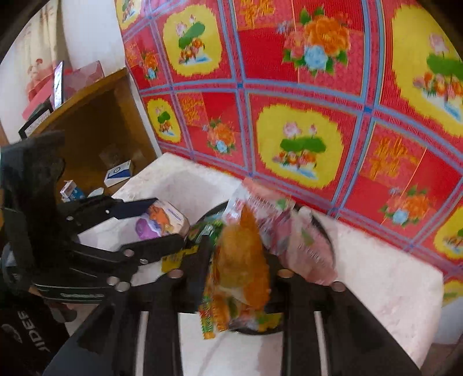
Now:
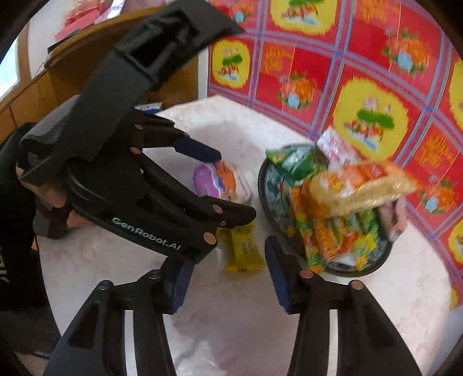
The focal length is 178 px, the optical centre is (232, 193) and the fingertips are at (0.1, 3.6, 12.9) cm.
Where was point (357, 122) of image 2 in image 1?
[284, 153]
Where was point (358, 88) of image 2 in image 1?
[273, 117]
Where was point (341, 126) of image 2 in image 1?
[271, 162]
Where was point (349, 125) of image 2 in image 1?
[278, 159]
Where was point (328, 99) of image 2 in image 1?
[248, 138]
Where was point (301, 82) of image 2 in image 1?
[220, 127]
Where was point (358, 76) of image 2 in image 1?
[267, 104]
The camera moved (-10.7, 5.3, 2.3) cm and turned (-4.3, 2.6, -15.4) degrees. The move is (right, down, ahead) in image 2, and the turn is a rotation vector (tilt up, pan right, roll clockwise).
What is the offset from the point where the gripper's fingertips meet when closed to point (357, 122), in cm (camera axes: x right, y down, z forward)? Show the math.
In image 1: (284, 153)
Lens distortion: too large to triangulate
Estimated depth ≈ 19.0 cm
Right of the camera ≈ 17.6 cm
Down from the camera ≈ -10.1 cm
Offset = (right, down, depth) − fingertips = (17.6, -10.1, 19.0) − (0.1, 3.6, 12.9) = (17.5, -13.7, 6.1) cm
Is that point where the fingertips would close? no
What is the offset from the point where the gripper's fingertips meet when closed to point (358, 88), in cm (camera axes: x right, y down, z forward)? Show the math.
In image 1: (273, 117)
Lens distortion: too large to triangulate
Estimated depth ≈ 16.0 cm
Right of the camera ≈ 16.8 cm
Down from the camera ≈ -14.0 cm
Offset = (right, down, depth) − fingertips = (16.8, -14.0, 16.0) − (0.1, 3.6, 12.9) = (16.7, -17.6, 3.1) cm
Is that point where the fingertips would close? no
